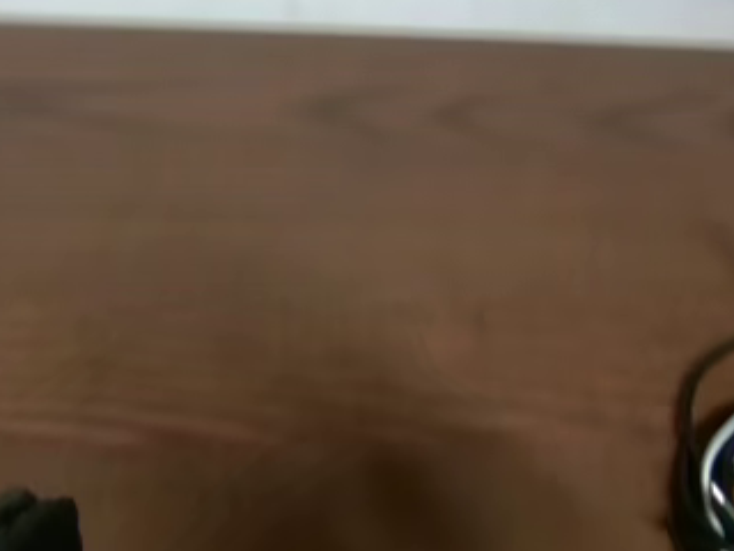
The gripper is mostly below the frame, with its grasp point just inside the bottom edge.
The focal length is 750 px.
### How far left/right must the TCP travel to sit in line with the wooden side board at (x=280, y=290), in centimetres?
7.2 centimetres left

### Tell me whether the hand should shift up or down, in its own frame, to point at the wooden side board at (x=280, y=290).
down

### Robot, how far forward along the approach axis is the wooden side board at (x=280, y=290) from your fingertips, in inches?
11.1 inches

